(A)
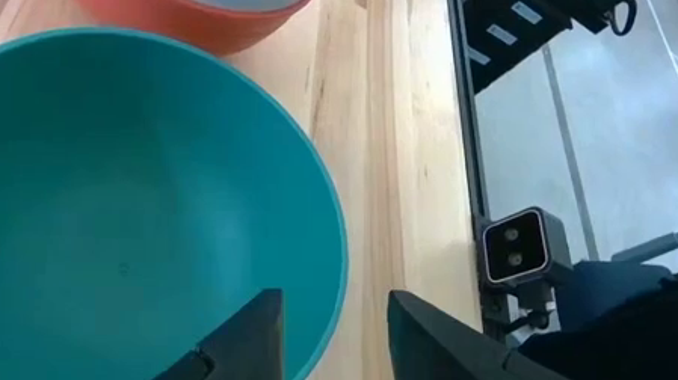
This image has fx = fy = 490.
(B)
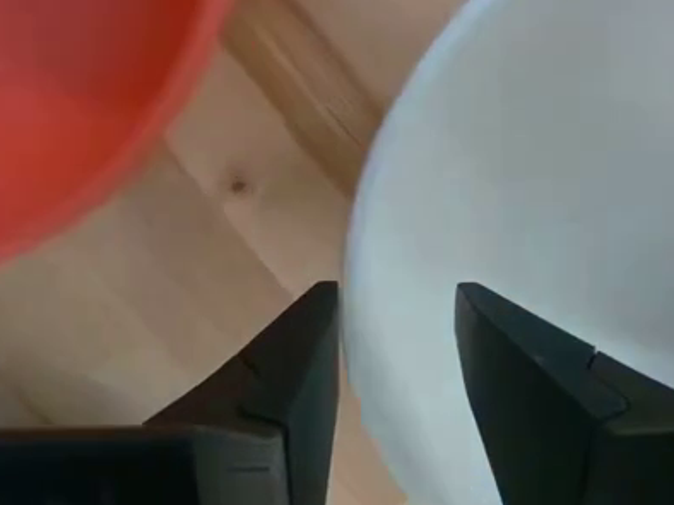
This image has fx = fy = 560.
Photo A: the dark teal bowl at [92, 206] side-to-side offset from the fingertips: Left: 3.9 in
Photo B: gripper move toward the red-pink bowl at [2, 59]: Left: 4.3 in / up: 1.6 in / forward: 2.4 in
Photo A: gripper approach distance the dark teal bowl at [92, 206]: 4.3 in
